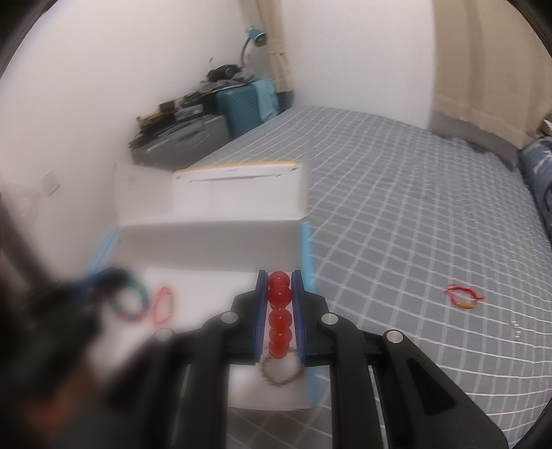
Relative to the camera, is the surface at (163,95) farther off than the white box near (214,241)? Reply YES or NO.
YES
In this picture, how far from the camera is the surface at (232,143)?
Somewhere near 897 millimetres.
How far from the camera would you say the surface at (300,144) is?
Depth: 831 millimetres.
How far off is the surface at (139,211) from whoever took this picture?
372 millimetres from the camera.
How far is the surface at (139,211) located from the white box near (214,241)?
About 204 millimetres apart.
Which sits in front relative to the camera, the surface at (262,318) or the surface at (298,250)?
The nearer one is the surface at (262,318).
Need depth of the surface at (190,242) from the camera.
The surface at (190,242) sits about 327 millimetres away.
